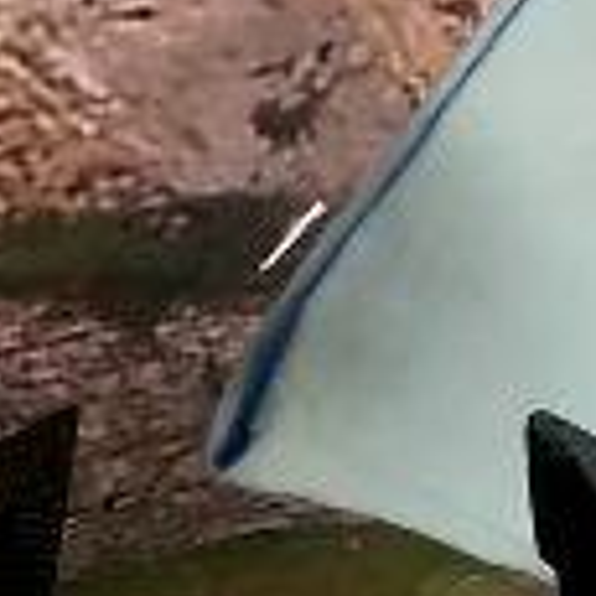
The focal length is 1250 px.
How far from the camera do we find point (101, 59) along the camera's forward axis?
16.6 centimetres

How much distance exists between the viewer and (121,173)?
0.177m

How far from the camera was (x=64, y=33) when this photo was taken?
16.2 cm

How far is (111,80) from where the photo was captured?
0.553 ft

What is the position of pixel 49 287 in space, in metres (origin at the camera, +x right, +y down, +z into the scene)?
(-0.036, -0.002, 0.182)

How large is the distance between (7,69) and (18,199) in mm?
20

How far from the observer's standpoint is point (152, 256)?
0.187 meters

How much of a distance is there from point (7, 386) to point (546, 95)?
0.098m

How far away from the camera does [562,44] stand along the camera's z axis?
7.84 inches

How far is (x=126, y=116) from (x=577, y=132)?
0.081 meters

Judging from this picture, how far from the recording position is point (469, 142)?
0.202 metres

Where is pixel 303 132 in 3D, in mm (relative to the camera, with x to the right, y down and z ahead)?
(1, -25, 187)

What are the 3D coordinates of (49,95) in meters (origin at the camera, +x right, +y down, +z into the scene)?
(-0.033, -0.027, 0.166)

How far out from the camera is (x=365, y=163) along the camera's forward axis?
195 mm

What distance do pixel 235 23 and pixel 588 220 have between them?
0.082 m

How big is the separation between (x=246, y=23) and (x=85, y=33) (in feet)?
0.076

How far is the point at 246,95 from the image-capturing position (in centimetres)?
17.9
